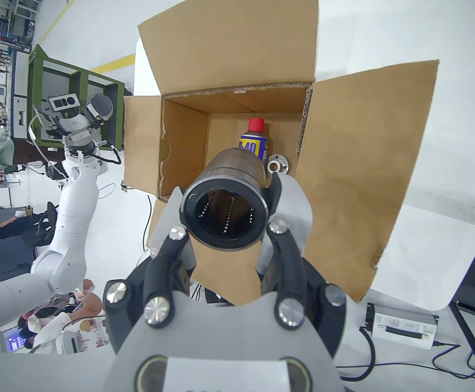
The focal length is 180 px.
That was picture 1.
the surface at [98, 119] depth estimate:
0.392 metres.
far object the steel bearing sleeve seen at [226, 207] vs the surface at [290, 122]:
The surface at [290, 122].
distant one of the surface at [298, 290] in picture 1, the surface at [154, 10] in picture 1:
The surface at [154, 10] in picture 1.
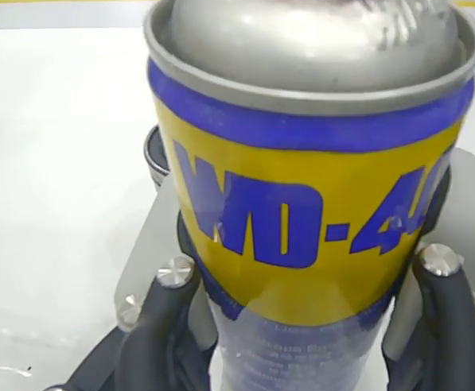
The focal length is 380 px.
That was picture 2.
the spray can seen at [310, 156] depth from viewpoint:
0.059 metres.
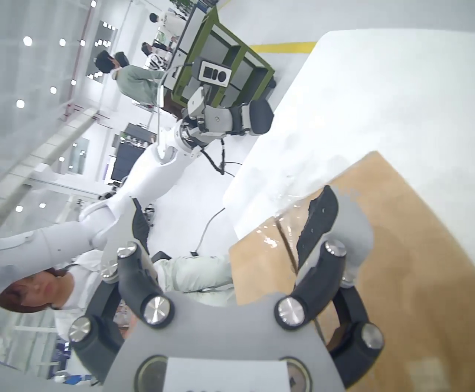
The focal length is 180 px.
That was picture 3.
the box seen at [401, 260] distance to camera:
0.115 metres.
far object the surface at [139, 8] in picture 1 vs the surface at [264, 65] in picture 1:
The surface at [139, 8] in picture 1.
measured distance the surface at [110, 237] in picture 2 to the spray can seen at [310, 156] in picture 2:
0.197 metres.
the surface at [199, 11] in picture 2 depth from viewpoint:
0.063 metres.
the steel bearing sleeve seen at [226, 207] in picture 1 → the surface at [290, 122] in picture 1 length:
0.331 metres.
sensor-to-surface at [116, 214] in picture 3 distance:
0.418 metres.
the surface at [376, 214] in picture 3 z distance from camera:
0.137 metres.
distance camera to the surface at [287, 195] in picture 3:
0.429 metres.
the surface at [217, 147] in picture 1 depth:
0.502 metres.
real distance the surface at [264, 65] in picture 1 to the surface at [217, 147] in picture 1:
0.274 metres.
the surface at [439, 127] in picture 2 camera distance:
0.057 metres.
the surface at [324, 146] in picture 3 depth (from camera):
0.378 metres.
